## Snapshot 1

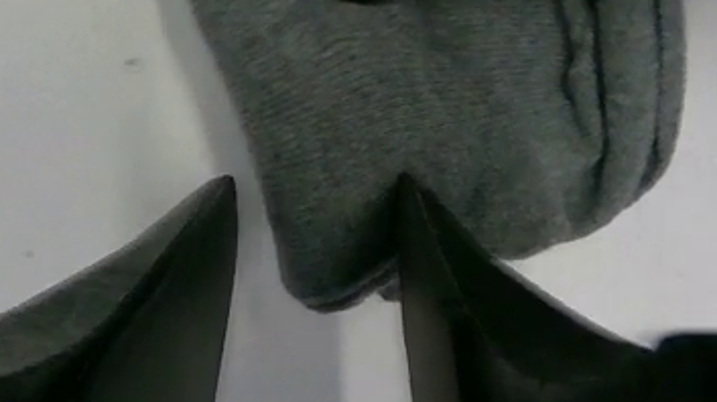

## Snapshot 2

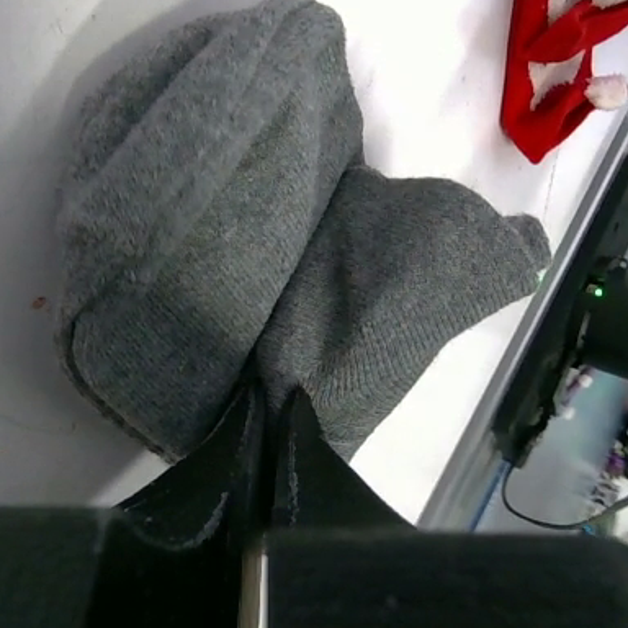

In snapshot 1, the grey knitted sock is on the right.
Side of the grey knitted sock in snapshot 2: left.
